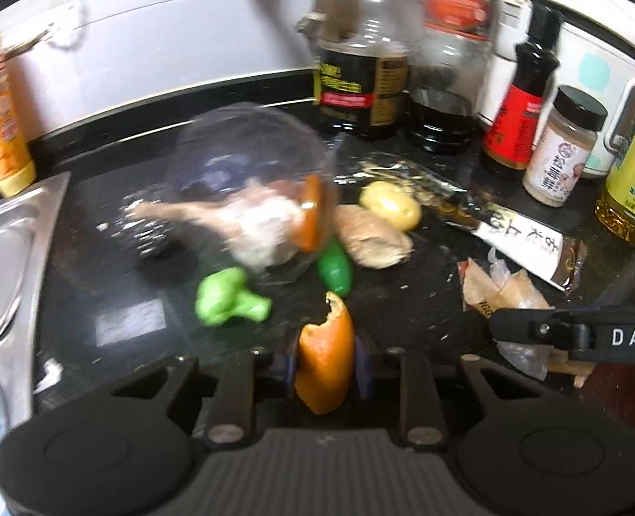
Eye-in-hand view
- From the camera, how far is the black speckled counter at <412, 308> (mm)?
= 212
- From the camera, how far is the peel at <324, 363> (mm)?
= 137
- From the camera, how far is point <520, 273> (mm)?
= 183
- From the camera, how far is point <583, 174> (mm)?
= 302
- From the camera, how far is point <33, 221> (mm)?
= 256
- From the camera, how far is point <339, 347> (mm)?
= 140
